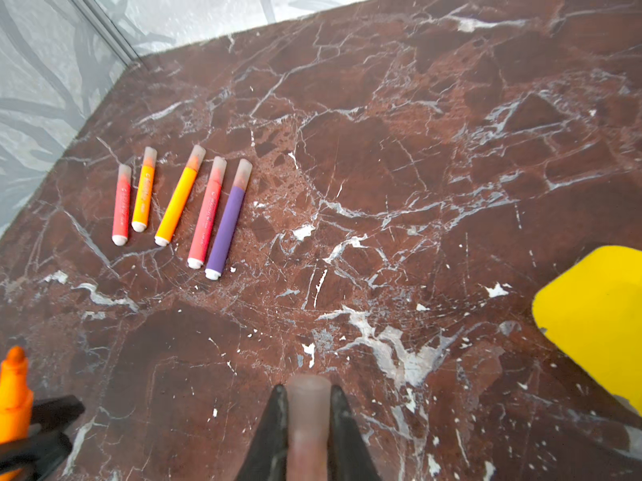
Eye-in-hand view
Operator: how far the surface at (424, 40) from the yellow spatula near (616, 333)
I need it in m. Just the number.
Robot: 0.321
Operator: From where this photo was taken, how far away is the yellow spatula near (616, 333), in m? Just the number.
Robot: 0.158
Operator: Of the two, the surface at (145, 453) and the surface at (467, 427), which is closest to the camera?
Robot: surface at (467, 427)
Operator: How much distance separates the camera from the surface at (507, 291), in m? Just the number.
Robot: 0.193
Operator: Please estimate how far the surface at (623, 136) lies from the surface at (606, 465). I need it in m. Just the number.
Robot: 0.209
